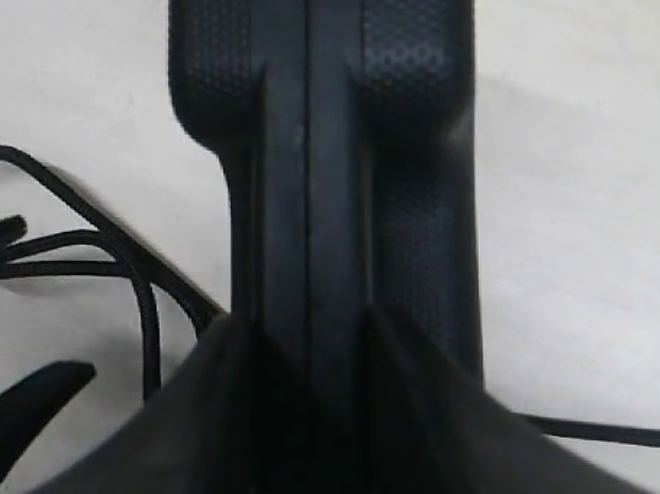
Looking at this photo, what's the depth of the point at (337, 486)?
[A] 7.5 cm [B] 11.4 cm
[B]
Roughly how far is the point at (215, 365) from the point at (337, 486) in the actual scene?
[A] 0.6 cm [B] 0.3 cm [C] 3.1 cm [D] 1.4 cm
[C]
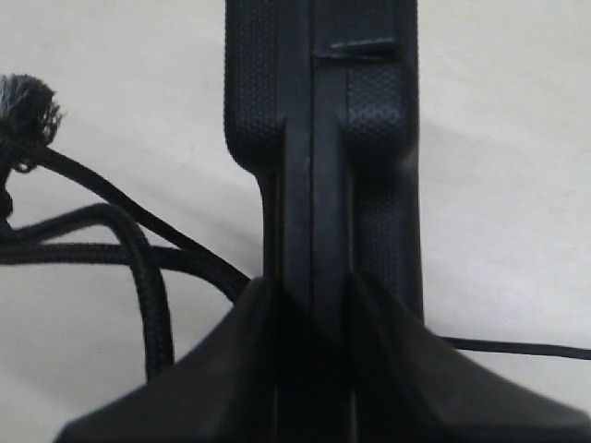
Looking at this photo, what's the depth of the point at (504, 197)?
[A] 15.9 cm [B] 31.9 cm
[B]
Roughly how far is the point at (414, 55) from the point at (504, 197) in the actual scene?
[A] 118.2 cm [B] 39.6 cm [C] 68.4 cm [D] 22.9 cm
[D]
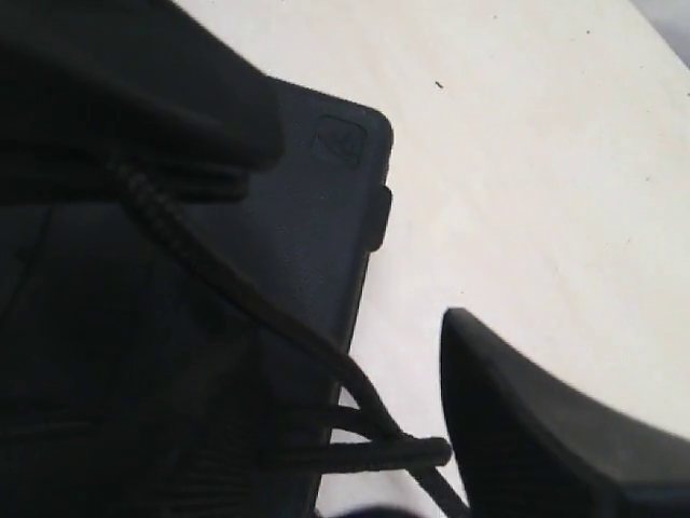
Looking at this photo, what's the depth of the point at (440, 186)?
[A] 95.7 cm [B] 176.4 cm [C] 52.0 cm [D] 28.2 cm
[D]
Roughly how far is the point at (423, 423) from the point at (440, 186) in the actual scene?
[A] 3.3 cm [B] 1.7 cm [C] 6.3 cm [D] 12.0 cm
[D]
